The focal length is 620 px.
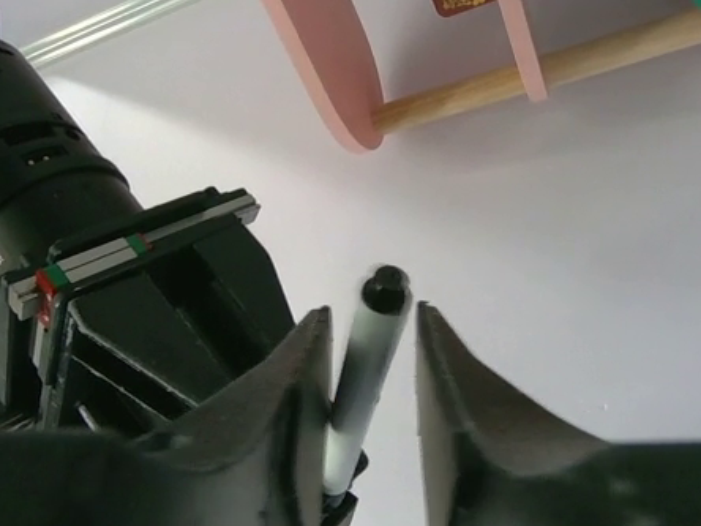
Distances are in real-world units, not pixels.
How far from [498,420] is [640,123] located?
1.798 ft

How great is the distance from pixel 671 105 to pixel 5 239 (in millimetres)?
540

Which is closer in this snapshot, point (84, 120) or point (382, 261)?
point (382, 261)

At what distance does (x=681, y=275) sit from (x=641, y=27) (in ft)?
0.697

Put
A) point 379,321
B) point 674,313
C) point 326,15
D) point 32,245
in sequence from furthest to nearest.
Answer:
point 326,15 → point 674,313 → point 32,245 → point 379,321

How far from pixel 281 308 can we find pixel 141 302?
0.039m

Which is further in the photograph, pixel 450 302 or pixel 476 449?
pixel 450 302

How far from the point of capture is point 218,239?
18.8cm

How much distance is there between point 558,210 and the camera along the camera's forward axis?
1.841 ft

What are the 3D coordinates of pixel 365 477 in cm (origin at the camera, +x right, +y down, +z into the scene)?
(1.5, 20.0, 58.4)

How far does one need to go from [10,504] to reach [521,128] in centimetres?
60.6

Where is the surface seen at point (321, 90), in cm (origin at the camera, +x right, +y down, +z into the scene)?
(-2.4, -14.3, 50.9)

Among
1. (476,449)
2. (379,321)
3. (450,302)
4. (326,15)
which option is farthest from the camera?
(450,302)

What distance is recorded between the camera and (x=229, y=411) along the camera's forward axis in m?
0.085

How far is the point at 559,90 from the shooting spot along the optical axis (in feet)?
1.919

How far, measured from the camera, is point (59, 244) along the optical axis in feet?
0.554

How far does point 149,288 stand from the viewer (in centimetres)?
16.9

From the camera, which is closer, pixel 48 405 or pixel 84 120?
pixel 48 405

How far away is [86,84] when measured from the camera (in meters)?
0.880

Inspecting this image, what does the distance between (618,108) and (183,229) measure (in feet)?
1.626

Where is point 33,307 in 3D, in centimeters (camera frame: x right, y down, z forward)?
(-8.3, 1.1, 16.6)

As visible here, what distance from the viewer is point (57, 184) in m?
0.205

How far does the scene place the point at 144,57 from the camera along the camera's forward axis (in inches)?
33.06
